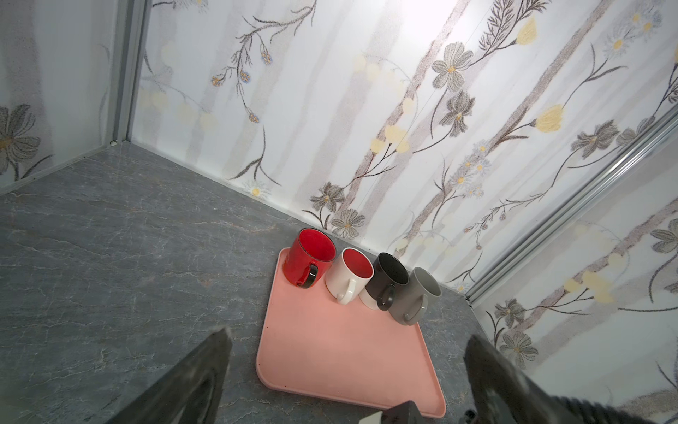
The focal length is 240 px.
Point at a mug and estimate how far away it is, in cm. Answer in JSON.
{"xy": [300, 268], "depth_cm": 45.7}
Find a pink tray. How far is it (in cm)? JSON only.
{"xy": [335, 352], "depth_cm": 42.4}
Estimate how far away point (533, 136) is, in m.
0.670
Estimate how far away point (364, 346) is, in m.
0.468
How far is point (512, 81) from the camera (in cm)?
59.5
